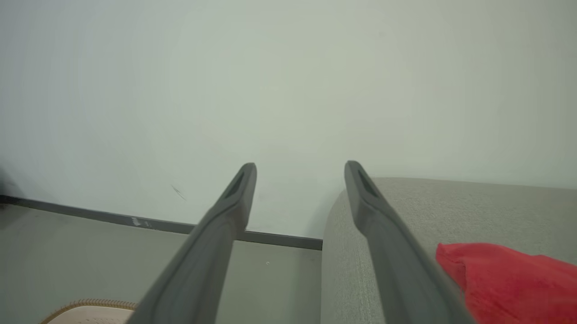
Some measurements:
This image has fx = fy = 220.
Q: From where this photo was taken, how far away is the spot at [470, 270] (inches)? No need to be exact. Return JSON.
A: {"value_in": 7}
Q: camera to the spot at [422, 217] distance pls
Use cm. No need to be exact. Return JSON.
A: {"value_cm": 32}
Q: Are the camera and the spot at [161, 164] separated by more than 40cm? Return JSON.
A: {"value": true}
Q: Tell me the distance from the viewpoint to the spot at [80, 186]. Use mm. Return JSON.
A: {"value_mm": 724}
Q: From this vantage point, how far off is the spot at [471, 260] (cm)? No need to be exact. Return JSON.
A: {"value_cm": 19}
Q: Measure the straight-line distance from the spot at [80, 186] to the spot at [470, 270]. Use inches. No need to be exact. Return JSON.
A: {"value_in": 40}
